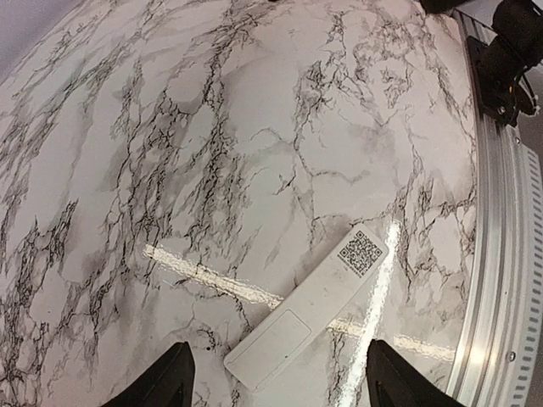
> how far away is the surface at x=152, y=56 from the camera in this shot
Somewhere near 302 mm.
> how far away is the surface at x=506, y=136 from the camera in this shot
Somewhere near 293 mm.
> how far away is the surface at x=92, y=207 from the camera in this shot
Somewhere near 231 mm.
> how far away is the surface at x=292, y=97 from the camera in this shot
Somewhere near 285 mm.
